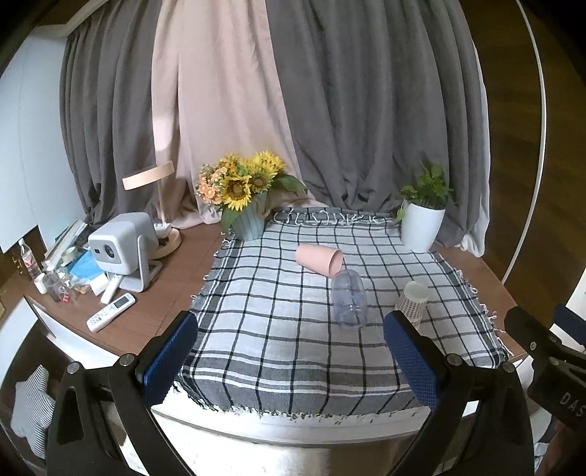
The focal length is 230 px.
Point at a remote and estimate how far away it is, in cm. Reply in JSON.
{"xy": [102, 318], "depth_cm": 40.1}
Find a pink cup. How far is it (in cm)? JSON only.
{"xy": [324, 260], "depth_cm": 52.7}
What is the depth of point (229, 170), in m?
0.562
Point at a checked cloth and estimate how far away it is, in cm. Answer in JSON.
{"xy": [271, 349], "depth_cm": 38.5}
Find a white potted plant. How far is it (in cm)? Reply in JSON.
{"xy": [422, 212], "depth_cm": 56.4}
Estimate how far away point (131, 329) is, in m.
0.405
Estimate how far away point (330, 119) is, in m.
0.631
